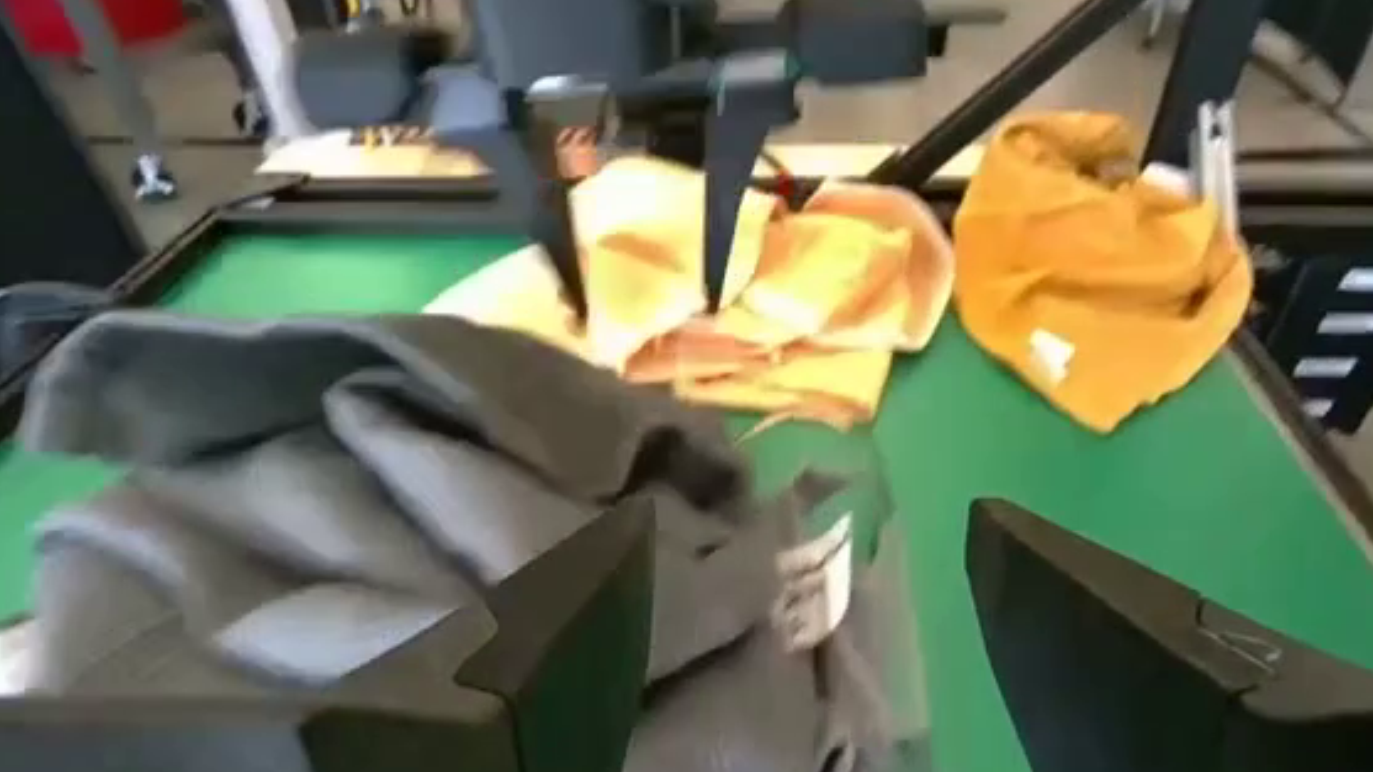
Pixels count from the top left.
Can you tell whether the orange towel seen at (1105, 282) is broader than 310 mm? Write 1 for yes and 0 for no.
0
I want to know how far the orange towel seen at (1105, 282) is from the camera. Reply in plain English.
The depth is 498 mm.
